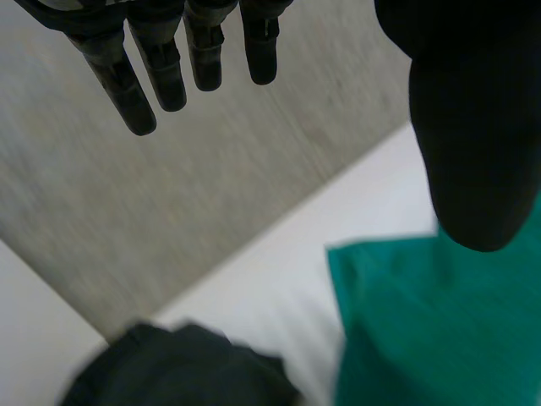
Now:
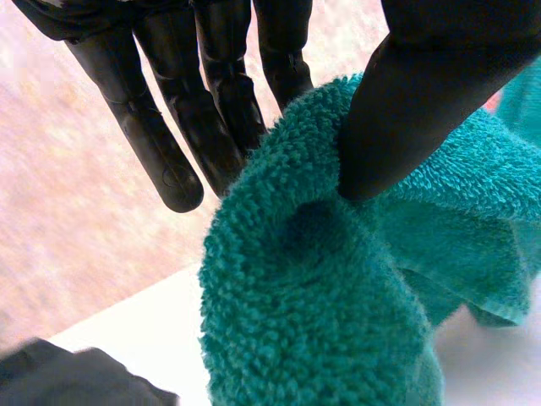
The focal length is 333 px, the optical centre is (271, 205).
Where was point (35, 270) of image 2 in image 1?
[120, 256]
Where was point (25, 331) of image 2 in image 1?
[126, 312]
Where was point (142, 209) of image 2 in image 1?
[203, 180]
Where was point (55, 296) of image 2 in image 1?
[143, 277]
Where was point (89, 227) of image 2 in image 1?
[157, 208]
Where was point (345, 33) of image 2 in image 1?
out of view
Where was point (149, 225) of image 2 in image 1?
[212, 195]
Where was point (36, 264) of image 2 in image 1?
[120, 250]
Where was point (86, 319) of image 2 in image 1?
[175, 294]
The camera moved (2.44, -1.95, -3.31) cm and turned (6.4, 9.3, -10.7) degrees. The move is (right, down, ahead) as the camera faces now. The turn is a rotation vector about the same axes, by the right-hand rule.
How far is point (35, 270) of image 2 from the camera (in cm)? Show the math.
Same point in image 1: (120, 256)
Lens distortion: small
Corrected for the turn = (120, 256) rotated by (-6.4, -9.3, 10.7) degrees = (34, 264)
Parallax in y = 264 - 270 = -6 px, too small to triangulate
Estimated depth ≈ 61.1 cm
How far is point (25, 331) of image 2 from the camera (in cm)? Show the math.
Same point in image 1: (126, 312)
Lens distortion: small
Corrected for the turn = (126, 312) rotated by (-6.4, -9.3, 10.7) degrees = (24, 329)
Parallax in y = 329 - 331 = -2 px, too small to triangulate
Estimated depth ≈ 61.9 cm
